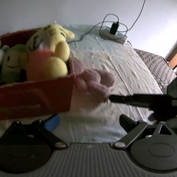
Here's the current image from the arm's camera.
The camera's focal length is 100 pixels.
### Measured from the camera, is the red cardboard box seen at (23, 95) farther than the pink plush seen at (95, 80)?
No.

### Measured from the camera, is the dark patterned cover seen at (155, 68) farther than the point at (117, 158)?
Yes.

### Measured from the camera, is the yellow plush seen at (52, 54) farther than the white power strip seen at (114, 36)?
No.

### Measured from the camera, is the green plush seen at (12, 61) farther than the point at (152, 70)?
No.

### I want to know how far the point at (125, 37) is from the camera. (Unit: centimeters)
52.7 cm.

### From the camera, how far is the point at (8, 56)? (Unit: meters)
0.160 m.

